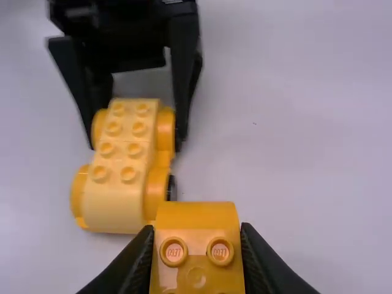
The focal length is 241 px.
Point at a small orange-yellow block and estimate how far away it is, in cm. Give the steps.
Position in the image: (196, 251)
Edge pixels: (154, 247), (240, 247)
Span in pixels = 240 - 154 = 86 px
True span ≈ 3.1 cm
Depth = focal length · true span / span in pixels = 241 · 3.1 / 86 = 8.7 cm
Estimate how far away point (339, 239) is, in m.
0.149
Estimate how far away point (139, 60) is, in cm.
19.8
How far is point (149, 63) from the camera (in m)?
0.202
